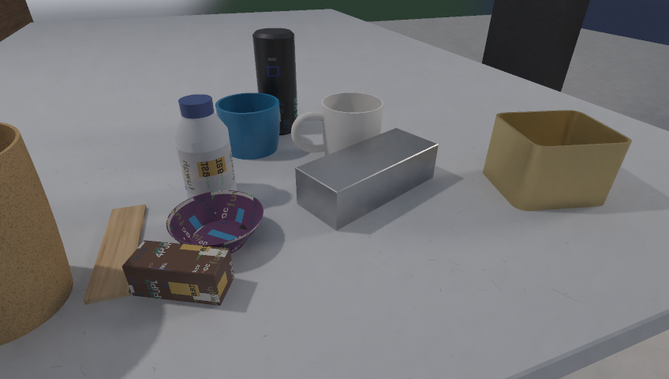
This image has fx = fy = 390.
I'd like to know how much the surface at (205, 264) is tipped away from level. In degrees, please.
around 0°
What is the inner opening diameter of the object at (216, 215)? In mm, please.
around 80mm
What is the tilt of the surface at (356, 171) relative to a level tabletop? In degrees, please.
around 0°
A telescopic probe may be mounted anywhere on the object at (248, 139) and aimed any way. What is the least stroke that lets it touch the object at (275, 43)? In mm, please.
around 4mm
